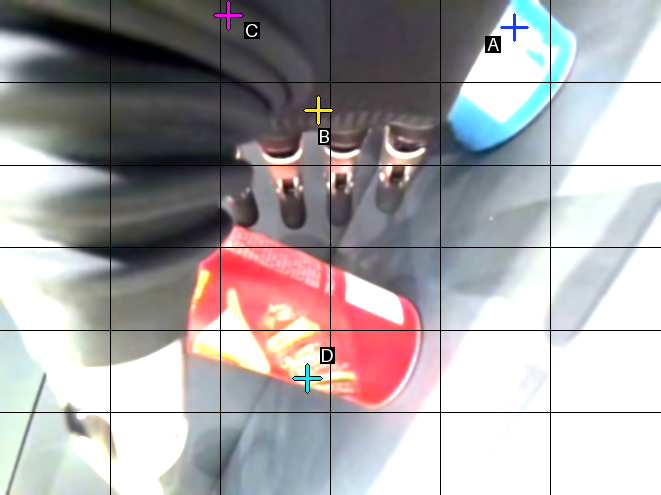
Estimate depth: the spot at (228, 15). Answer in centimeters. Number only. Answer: 4.0
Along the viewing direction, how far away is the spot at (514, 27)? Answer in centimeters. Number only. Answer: 11.8
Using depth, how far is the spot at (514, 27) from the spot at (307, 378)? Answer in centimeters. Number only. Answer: 15.5
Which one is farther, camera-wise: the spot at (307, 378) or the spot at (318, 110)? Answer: spot at (307, 378)
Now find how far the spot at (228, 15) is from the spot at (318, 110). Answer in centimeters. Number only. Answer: 2.8
